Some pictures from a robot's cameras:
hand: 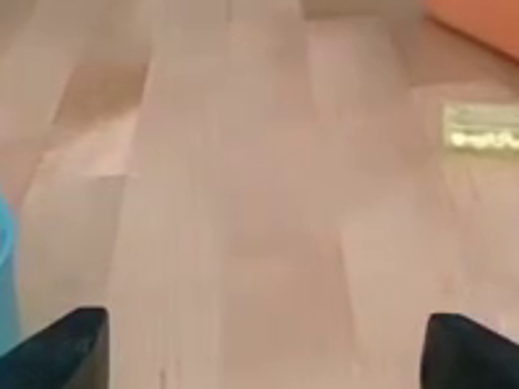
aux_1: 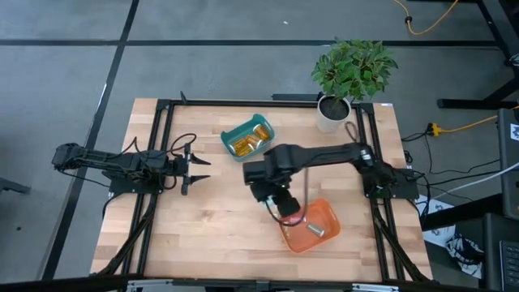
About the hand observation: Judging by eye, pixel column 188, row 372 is 29.9 centimetres from the camera.
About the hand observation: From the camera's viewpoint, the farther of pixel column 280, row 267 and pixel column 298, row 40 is pixel column 298, row 40.
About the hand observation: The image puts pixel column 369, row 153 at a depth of 41.0 centimetres.
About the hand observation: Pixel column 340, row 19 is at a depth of 55.0 centimetres.
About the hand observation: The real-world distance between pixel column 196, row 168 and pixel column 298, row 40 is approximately 15.2 centimetres.
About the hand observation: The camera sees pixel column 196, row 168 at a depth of 41.3 centimetres.
